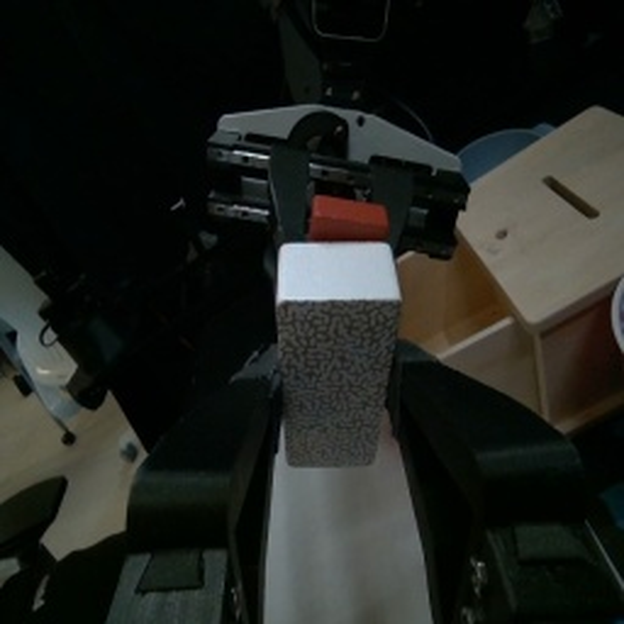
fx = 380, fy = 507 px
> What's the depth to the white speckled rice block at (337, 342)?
11.8 centimetres
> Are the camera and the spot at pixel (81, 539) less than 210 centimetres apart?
yes
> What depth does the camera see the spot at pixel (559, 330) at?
26.2 centimetres
